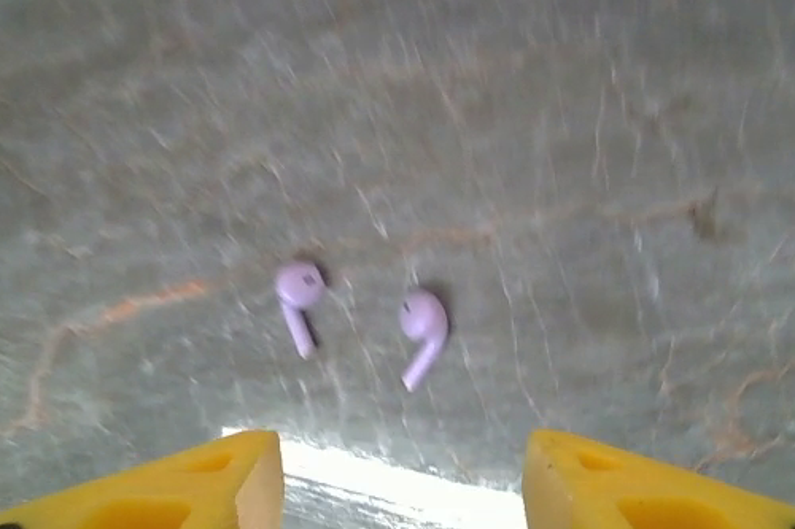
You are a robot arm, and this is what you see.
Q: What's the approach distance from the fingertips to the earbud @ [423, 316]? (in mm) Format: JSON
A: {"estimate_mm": 98}
